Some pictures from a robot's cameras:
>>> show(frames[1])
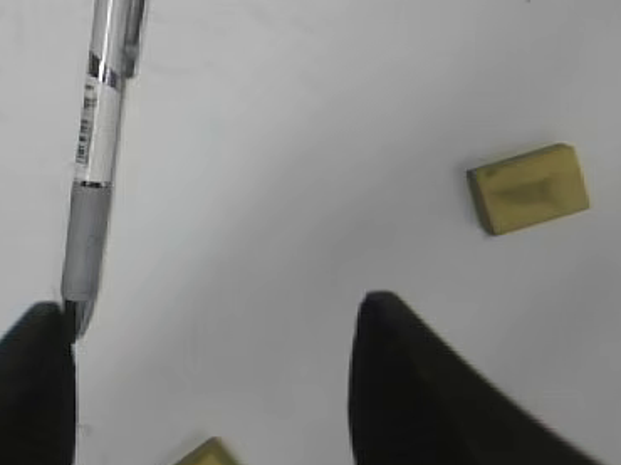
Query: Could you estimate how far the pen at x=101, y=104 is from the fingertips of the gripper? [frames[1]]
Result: 156 millimeters.
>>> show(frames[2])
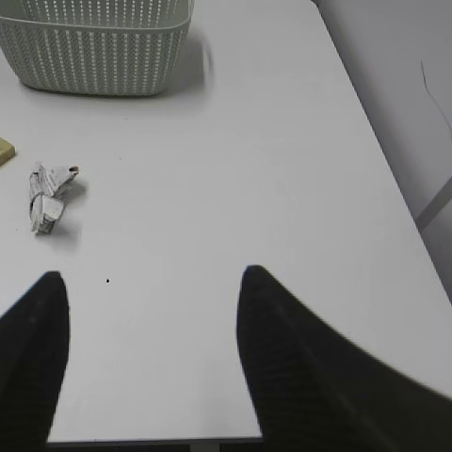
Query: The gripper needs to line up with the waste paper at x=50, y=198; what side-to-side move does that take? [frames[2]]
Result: 83 millimeters to the left.
